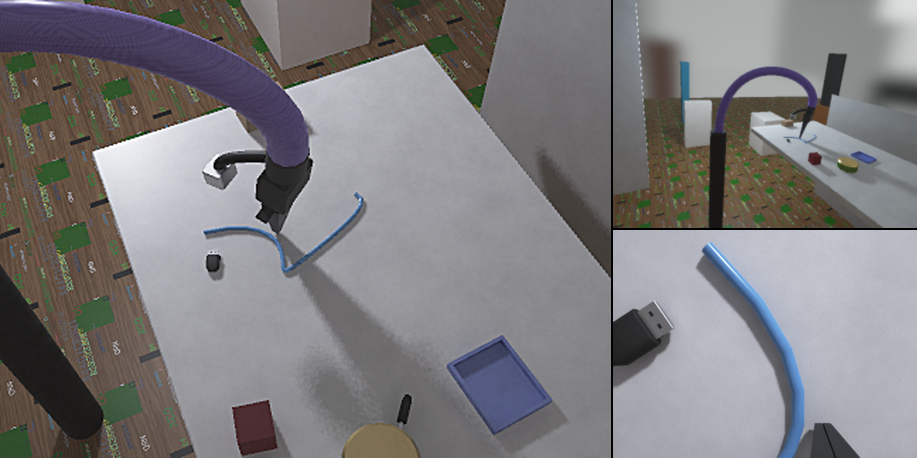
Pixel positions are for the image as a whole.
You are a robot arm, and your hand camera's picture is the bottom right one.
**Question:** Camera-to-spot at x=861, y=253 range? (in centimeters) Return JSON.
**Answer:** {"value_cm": 11.6}

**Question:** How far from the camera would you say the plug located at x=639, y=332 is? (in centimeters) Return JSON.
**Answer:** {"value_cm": 10.4}

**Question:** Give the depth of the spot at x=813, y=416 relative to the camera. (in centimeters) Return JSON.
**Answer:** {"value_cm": 12.0}

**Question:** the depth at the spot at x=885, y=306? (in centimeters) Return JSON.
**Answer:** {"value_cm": 11.8}

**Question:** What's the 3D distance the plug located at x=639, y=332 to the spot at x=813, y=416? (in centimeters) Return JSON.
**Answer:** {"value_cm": 8.7}

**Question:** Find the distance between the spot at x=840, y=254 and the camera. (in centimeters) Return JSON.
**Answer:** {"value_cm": 11.5}

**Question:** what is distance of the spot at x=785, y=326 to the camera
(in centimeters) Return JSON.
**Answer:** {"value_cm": 11.7}

